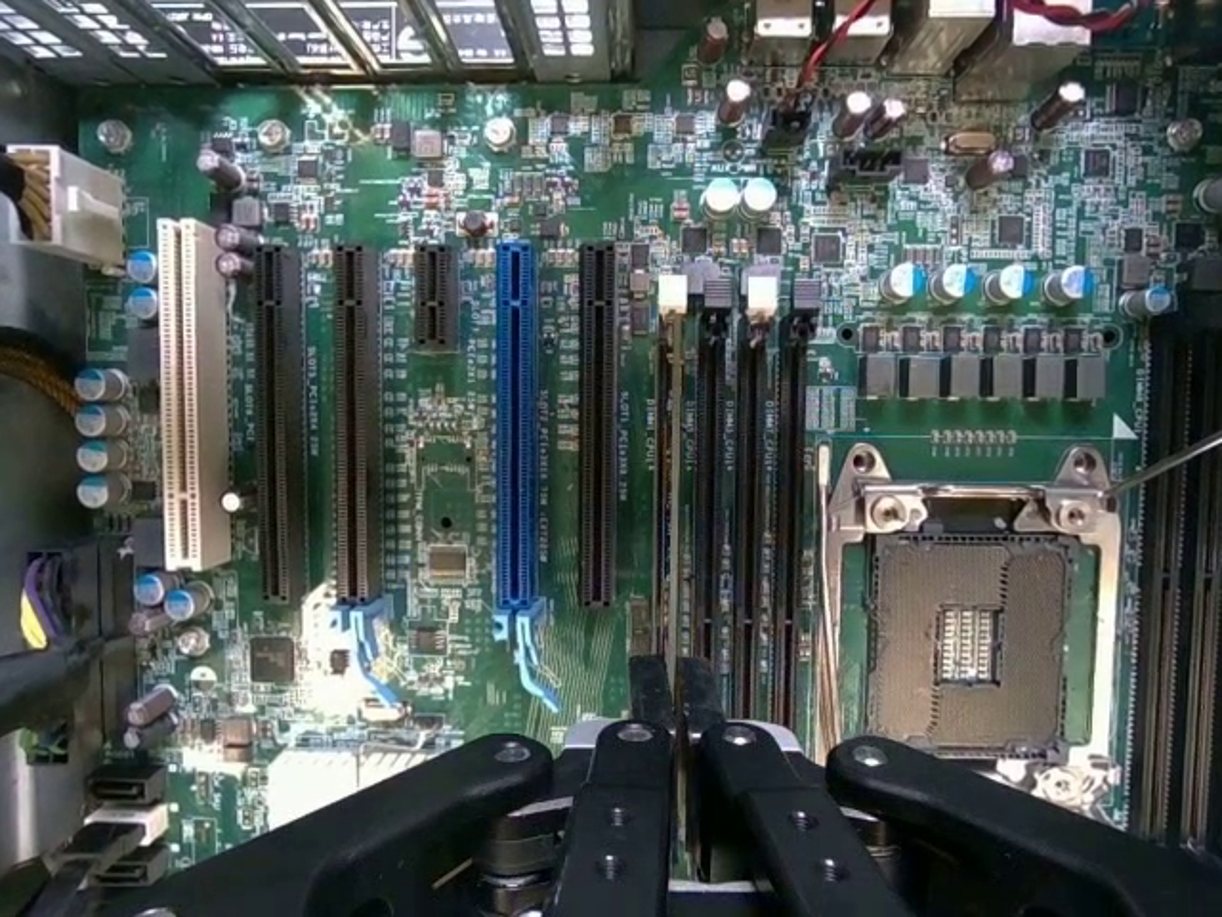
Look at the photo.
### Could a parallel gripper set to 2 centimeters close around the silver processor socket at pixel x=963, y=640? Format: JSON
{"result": false}

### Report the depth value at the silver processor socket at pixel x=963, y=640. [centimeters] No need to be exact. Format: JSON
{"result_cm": 19}

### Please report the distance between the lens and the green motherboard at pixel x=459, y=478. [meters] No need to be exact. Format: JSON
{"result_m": 0.19}

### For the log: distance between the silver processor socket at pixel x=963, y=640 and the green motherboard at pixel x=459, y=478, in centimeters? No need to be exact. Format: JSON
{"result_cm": 14}

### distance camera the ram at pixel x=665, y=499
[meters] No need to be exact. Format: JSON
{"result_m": 0.19}

